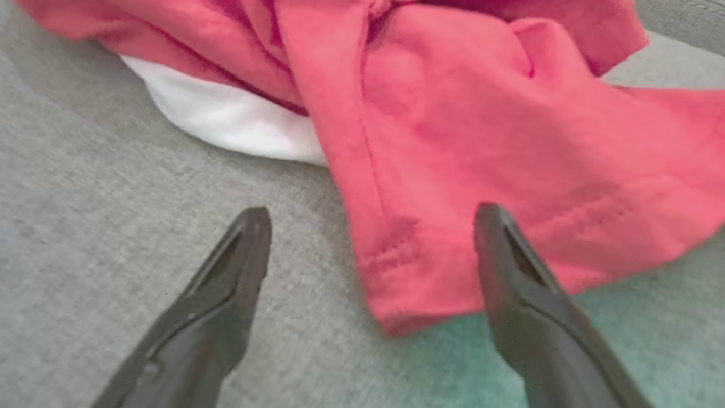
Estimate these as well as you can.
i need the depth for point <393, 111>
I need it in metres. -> about 0.135 metres
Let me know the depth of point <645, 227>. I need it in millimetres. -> about 109 millimetres
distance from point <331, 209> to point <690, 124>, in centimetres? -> about 10.0 centimetres
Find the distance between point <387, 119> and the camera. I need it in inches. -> about 5.3 inches
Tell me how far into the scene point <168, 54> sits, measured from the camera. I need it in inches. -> about 5.8 inches
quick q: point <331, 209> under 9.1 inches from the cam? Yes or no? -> yes
